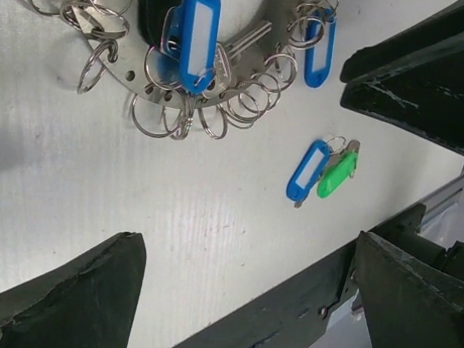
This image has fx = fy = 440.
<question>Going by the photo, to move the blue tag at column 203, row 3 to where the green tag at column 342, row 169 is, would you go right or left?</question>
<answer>Right</answer>
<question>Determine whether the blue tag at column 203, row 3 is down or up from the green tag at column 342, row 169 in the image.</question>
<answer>Up</answer>
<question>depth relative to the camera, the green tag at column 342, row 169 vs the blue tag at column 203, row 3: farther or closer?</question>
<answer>Farther</answer>
